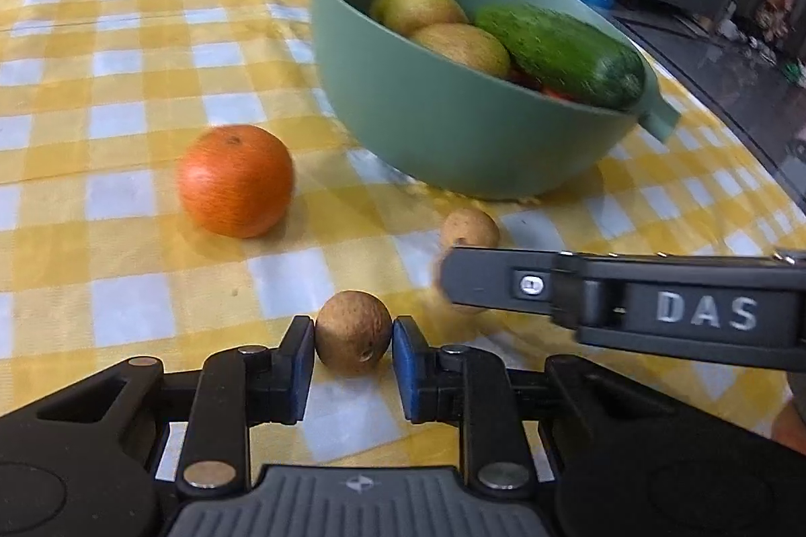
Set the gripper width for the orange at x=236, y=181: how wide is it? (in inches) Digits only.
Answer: 1.8
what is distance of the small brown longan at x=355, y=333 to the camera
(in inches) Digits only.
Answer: 5.7
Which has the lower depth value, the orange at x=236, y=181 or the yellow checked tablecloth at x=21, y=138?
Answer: orange
